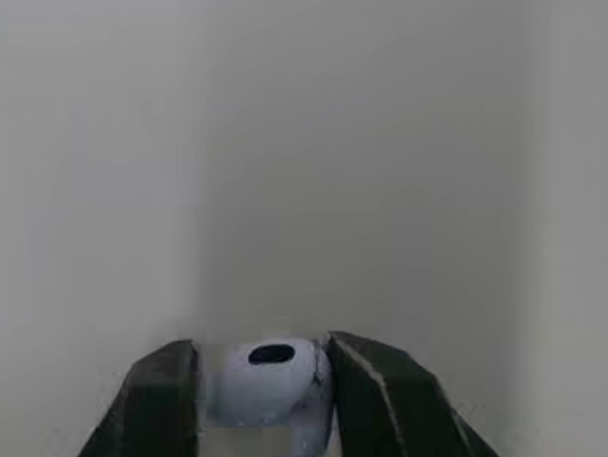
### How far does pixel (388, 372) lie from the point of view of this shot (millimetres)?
80 millimetres

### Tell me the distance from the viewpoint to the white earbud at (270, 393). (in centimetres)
9.4 centimetres

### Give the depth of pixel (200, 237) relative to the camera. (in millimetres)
104 millimetres

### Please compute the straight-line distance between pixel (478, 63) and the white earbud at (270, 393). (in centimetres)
5.8 centimetres

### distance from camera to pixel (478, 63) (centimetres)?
10.8 centimetres

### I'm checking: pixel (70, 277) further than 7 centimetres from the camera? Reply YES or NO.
YES

